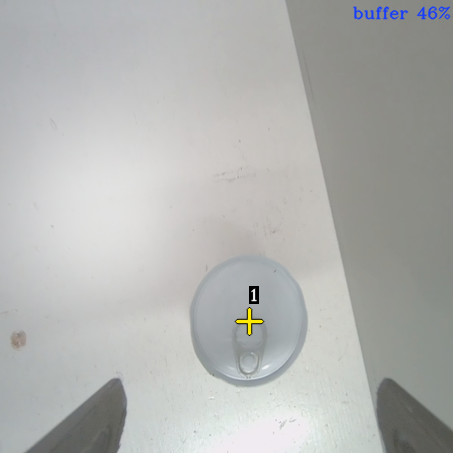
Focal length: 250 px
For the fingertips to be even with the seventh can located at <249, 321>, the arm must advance 2.4 inches.
